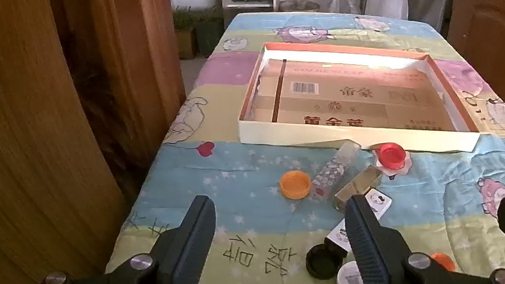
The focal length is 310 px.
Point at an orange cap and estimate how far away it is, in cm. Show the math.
Pixel: (294, 184)
Edge pixels: (279, 185), (310, 185)
Span in the image = 310 − 279 = 31 px
Physical span ≈ 3.0 cm
Distance = focal length × physical span / span in the image = 310 × 3.0 / 31 = 30.0 cm
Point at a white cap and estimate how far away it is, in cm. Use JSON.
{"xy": [349, 279], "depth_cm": 22.0}
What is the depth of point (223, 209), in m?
0.280
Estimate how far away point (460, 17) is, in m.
1.069
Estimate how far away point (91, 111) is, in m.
0.252
